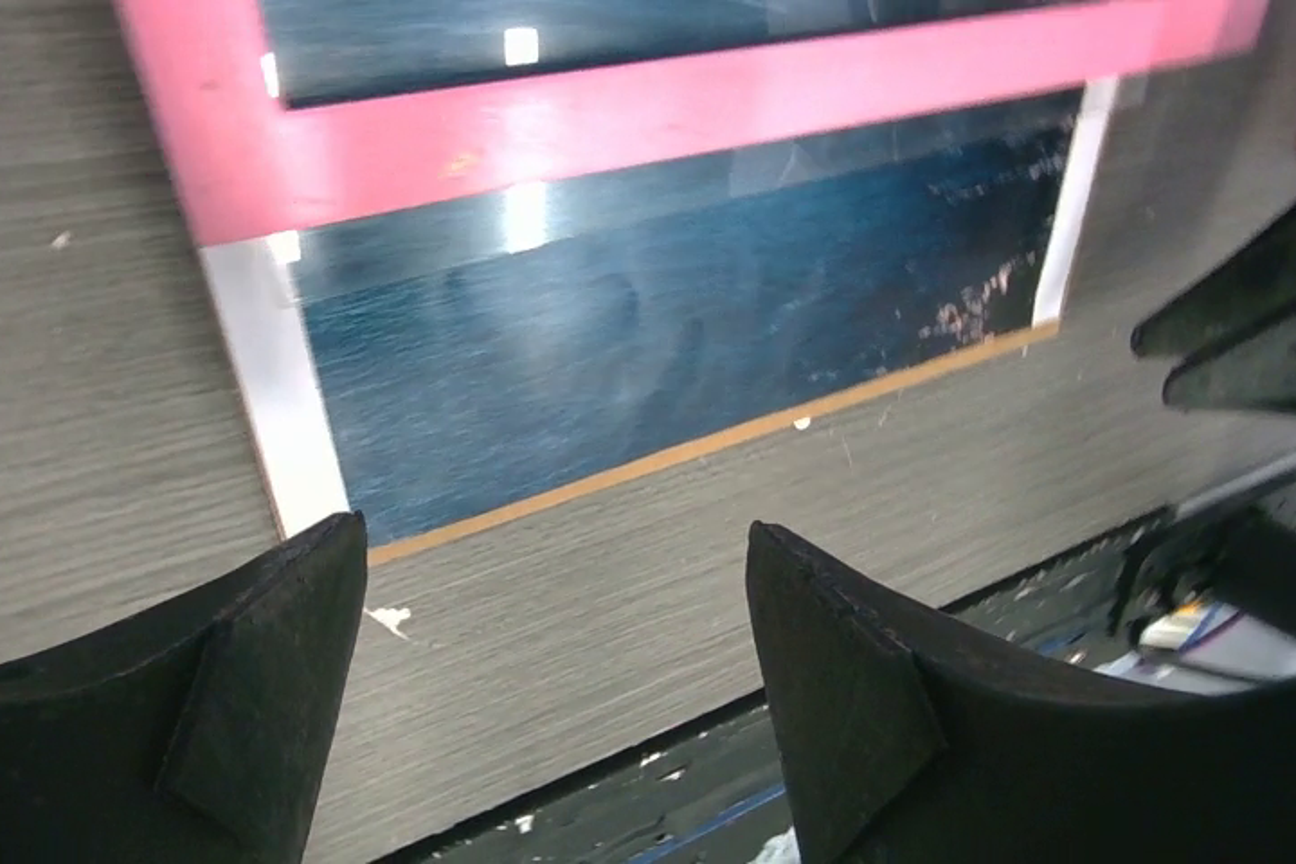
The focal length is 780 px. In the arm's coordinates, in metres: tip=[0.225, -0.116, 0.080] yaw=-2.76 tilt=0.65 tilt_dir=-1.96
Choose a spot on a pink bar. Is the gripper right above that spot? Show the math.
Pink bar: pixel (278, 170)
Going straight down, the gripper lands at: (437, 411)
Offset right in the picture ≈ -0.035 m
Offset up in the picture ≈ 0.065 m
Picture right, in the arm's axes = (cos(yaw), sin(yaw)) = (cos(-2.76), sin(-2.76)) = (-0.928, -0.372)
Picture up, in the arm's axes = (-sin(yaw), cos(yaw)) = (0.372, -0.928)
Move = offset right × picture right + offset up × picture up = -0.035 × (-0.928, -0.372) + 0.065 × (0.372, -0.928) = (0.057, -0.047) m
Goal = tip + move = (0.225, -0.116) + (0.057, -0.047) = (0.282, -0.163) m
Length of the move = √(0.057² + (-0.047)²) = 0.074 m
Lined up (within 0.02 m)? 0.074 ≥ 0.02, so no
